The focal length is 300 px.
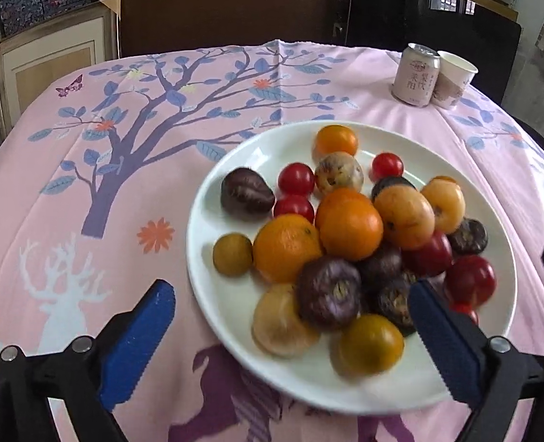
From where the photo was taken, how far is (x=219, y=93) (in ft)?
1.264

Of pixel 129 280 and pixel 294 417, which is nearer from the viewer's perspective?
pixel 294 417

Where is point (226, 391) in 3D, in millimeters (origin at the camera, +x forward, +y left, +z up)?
(158, 29, -105)

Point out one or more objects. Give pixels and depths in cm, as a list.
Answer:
- small orange (336, 140): 26.0 cm
- paper cup (453, 77): 35.5 cm
- drink can (415, 79): 36.7 cm
- white plate (391, 389): 14.3 cm
- dark purple fruit (245, 191): 21.1 cm

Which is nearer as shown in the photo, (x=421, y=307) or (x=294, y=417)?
(x=421, y=307)

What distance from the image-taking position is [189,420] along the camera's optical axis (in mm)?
144

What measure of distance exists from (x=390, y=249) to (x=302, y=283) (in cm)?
6.3

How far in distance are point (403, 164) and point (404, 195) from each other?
10.6 cm

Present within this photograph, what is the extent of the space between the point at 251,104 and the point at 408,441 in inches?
15.47

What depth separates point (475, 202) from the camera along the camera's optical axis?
22.8 centimetres

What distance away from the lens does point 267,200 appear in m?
0.215

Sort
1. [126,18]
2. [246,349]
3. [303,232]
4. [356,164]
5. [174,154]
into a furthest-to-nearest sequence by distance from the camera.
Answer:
[126,18] → [174,154] → [356,164] → [303,232] → [246,349]

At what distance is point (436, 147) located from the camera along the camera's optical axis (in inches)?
12.92

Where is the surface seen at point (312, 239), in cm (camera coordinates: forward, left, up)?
(17.1, -2.3, -1.1)

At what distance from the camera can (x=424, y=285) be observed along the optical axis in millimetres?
97

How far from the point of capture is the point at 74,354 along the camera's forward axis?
2.51 inches

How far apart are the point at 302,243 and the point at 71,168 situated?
27.0 centimetres

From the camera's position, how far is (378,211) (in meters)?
0.176
